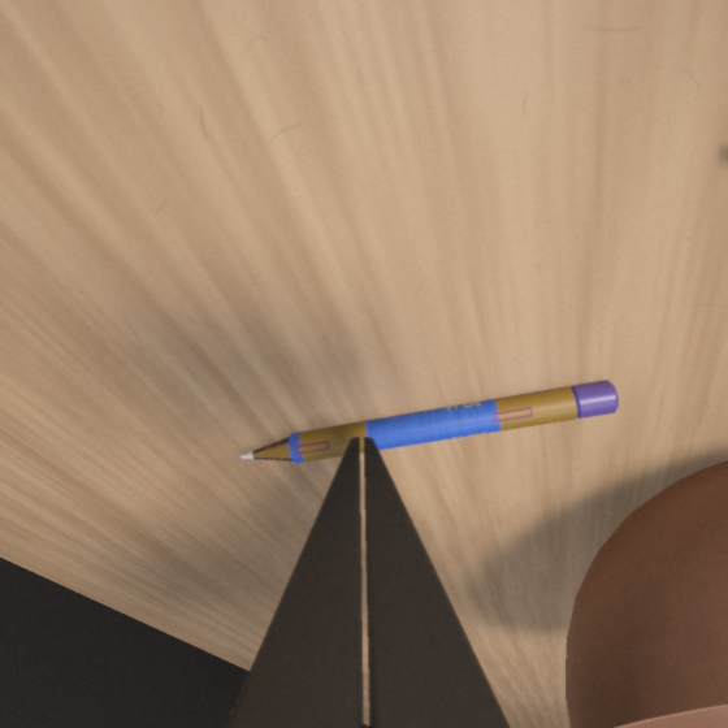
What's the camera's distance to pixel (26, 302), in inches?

4.6 in

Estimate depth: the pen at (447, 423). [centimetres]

14.2 cm

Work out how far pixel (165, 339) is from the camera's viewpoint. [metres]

0.127 m

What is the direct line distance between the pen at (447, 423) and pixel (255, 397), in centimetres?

5.8 cm

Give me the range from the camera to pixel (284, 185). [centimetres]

9.7 cm

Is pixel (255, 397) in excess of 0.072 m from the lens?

yep

